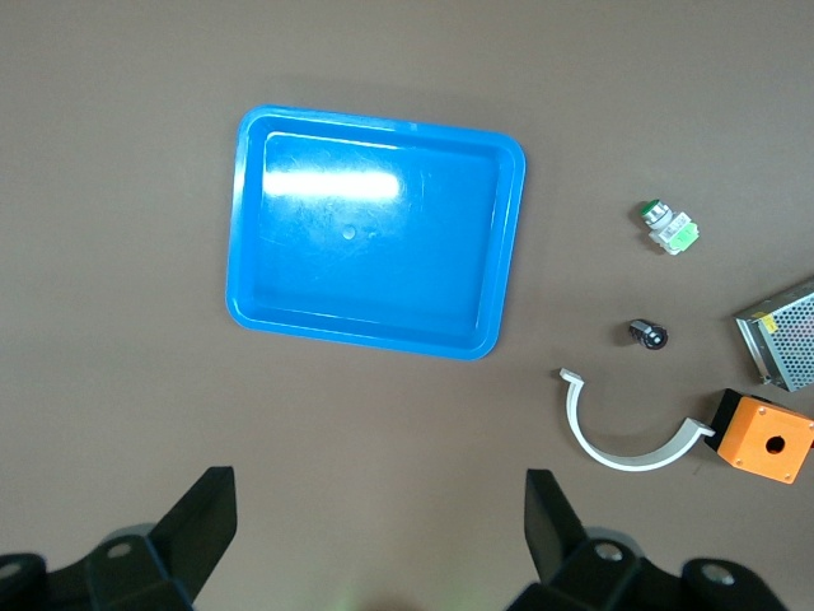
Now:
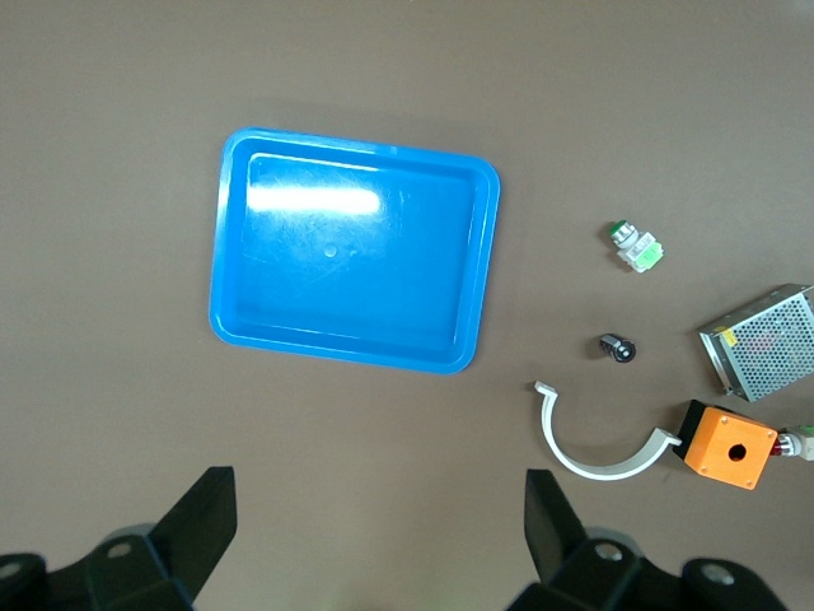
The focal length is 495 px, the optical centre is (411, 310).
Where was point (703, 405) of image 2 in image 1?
[739, 394]
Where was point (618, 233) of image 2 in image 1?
[651, 213]
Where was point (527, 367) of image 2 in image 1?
[552, 353]
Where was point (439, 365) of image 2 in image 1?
[460, 351]
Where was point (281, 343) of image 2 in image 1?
[299, 327]
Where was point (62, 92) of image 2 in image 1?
[77, 71]
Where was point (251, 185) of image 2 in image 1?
[267, 165]
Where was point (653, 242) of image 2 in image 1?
[688, 223]
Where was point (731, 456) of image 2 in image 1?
[769, 448]
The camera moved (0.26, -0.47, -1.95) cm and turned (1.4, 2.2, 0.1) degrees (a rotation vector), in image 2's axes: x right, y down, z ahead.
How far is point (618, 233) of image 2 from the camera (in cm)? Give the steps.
Same point in image 1: (651, 213)
Lens distortion: small
Corrected for the turn = (651, 213) rotated by (-1.4, -2.2, -0.1) degrees = (627, 227)
Disparity in x = 627 − 618 = 9 px, too small to triangulate
Depth ≈ 59.0 cm
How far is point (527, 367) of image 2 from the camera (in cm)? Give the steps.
Same point in image 1: (552, 353)
Lens distortion: small
Corrected for the turn = (552, 353) rotated by (-1.4, -2.2, -0.1) degrees = (532, 364)
Disparity in x = 532 − 527 = 5 px, too small to triangulate
Depth ≈ 63.8 cm
